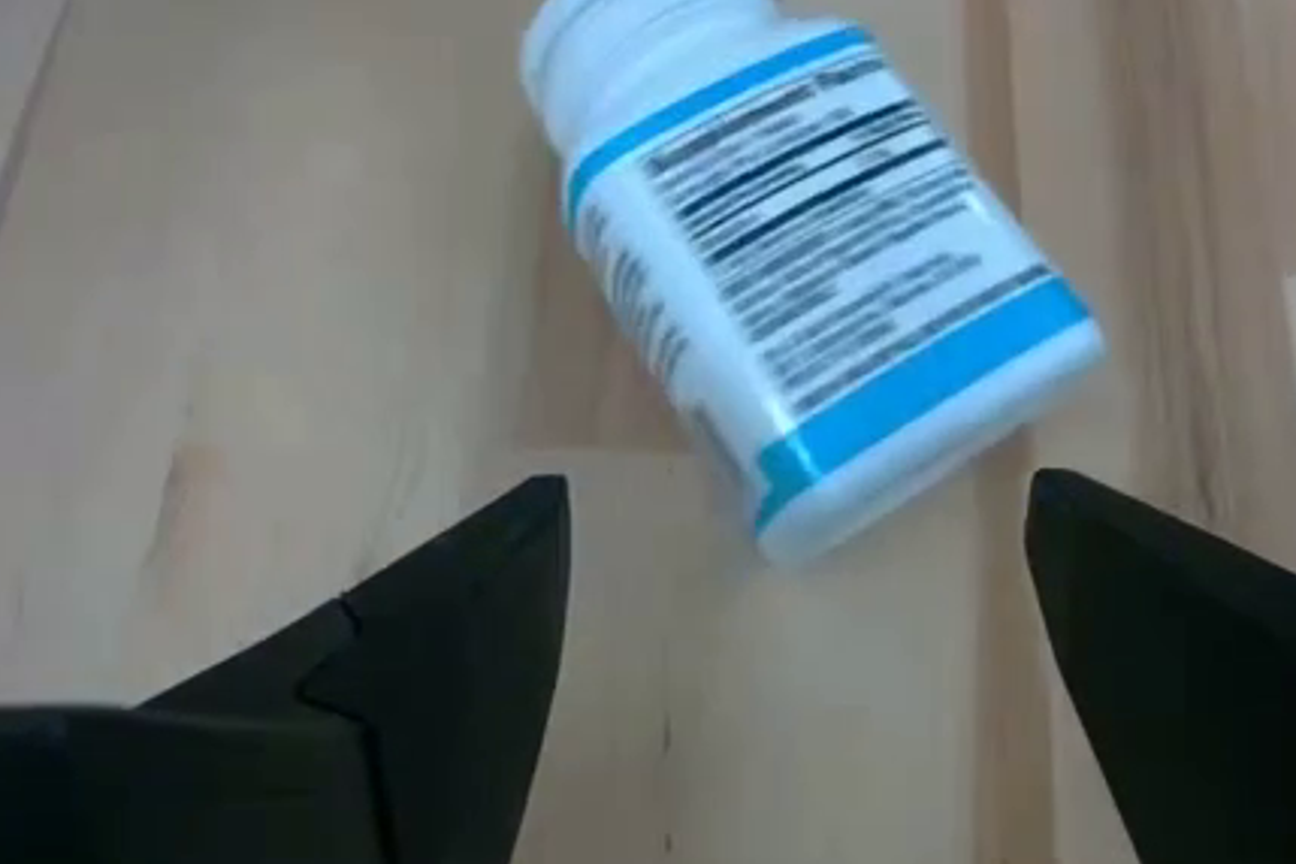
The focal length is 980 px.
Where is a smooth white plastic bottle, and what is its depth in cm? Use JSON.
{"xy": [789, 249], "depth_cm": 11.7}
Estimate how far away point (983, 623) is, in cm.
14.1
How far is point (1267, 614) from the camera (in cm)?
7.0
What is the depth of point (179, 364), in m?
0.156
